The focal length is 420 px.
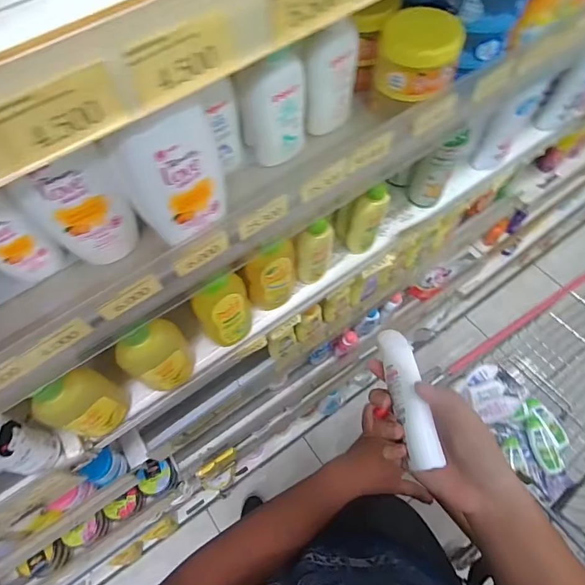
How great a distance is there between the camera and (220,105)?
1.122 ft

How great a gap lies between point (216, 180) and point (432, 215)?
0.42m

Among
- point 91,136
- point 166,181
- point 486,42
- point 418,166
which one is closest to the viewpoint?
point 91,136

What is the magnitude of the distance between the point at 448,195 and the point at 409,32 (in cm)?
30.7

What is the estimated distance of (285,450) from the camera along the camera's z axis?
1.49 metres

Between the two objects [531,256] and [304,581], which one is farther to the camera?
[531,256]

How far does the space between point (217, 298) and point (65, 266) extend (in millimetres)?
148

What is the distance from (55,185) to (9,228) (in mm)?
64

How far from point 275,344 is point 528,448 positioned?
29.83 inches

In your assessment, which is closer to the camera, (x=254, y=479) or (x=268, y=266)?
(x=268, y=266)

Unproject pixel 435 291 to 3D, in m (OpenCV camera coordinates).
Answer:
(0.338, -0.004, 1.016)

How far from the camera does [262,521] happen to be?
19.57 inches

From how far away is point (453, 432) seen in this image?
355mm

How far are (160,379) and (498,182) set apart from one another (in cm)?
61.1

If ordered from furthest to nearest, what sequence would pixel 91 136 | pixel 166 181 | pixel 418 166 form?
pixel 418 166 → pixel 166 181 → pixel 91 136

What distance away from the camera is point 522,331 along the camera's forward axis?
118.0 centimetres

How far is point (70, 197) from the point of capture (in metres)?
0.29

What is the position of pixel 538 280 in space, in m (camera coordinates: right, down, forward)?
(0.983, -0.049, 1.729)

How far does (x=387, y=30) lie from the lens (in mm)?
382

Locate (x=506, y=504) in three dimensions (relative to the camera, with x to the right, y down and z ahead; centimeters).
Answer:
(17.2, 17.2, 34.8)

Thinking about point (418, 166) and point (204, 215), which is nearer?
point (204, 215)

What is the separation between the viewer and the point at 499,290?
5.508ft

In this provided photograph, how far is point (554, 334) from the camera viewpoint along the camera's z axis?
1.15m
